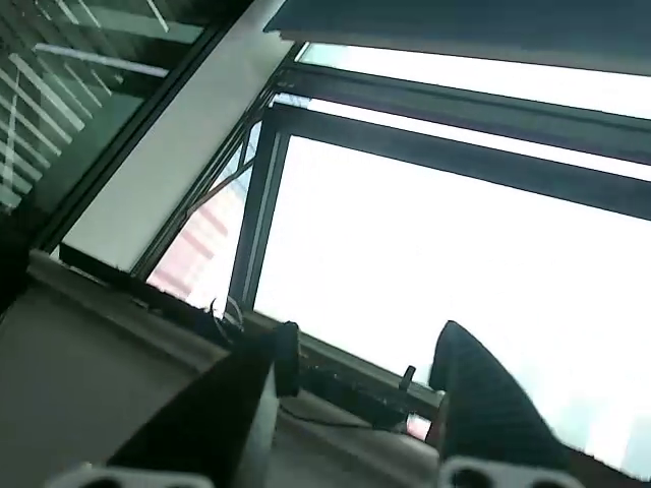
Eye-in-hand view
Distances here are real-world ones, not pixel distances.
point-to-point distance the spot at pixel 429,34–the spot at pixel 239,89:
0.406 m
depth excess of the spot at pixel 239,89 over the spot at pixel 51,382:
0.462 m
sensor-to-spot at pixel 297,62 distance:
1.094 m
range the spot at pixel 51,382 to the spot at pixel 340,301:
0.501 m
